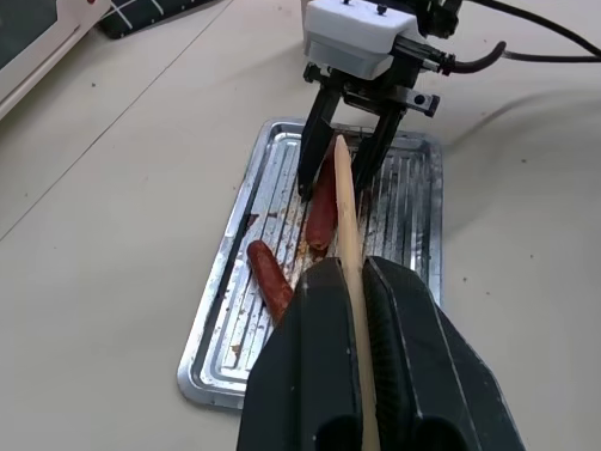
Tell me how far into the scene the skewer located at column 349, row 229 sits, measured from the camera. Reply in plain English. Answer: In this image, the depth of the skewer located at column 349, row 229 is roughly 0.108 m.
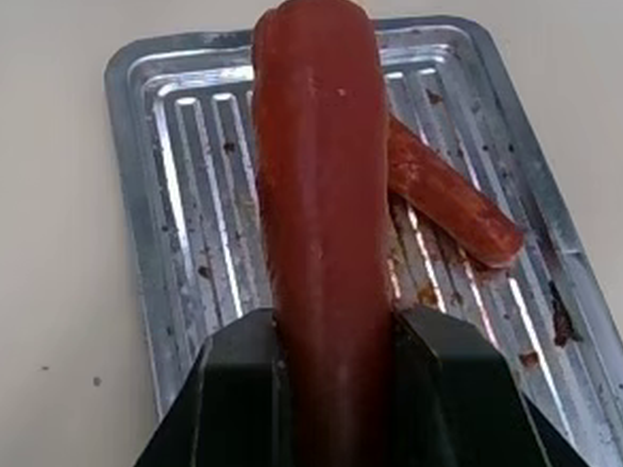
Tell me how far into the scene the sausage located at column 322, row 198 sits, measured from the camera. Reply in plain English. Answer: In this image, the depth of the sausage located at column 322, row 198 is roughly 0.091 m.
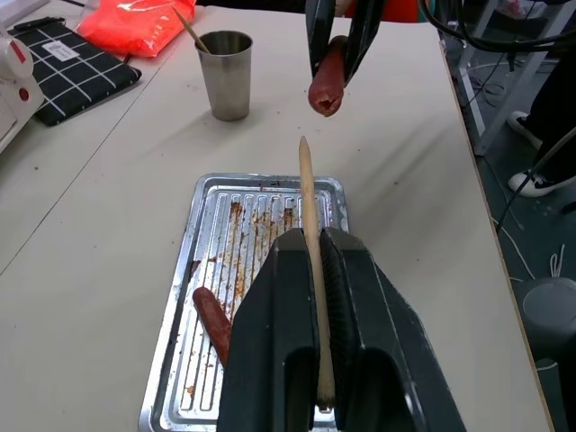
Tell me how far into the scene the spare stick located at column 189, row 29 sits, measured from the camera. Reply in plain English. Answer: In this image, the depth of the spare stick located at column 189, row 29 is roughly 0.374 m.
